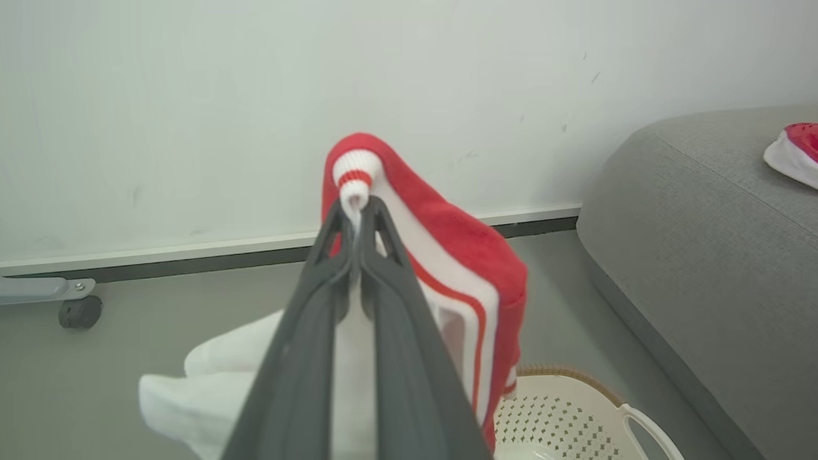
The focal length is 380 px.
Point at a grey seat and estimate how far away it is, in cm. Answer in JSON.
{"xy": [720, 244], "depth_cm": 42.3}
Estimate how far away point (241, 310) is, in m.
0.67
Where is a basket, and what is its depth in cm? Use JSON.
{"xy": [562, 421], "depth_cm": 45.2}
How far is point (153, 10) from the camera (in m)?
0.49
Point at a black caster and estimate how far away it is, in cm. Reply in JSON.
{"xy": [80, 311], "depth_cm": 61.0}
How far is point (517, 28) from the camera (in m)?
0.57
